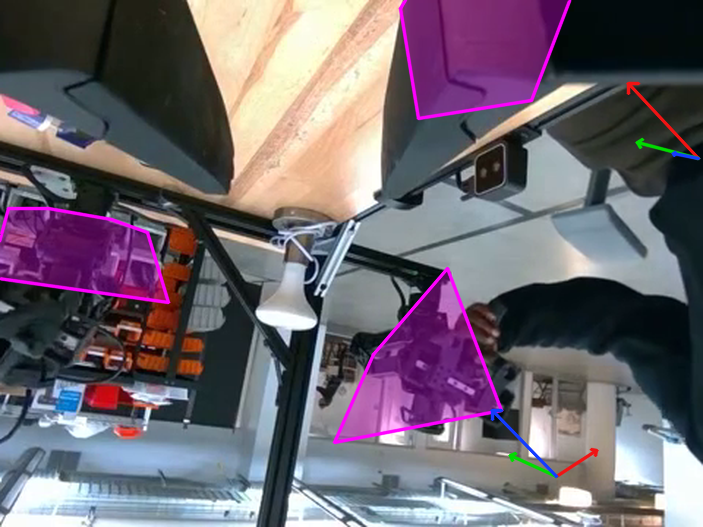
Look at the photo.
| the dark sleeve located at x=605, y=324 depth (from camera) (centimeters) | 66 |
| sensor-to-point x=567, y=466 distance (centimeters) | 519 |
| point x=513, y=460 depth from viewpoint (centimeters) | 525 |
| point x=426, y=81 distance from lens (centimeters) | 7 |
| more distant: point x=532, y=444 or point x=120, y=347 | point x=532, y=444 |
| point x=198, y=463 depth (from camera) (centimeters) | 510 |
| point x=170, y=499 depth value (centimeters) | 477 |
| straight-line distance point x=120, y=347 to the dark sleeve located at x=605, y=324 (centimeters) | 209 |
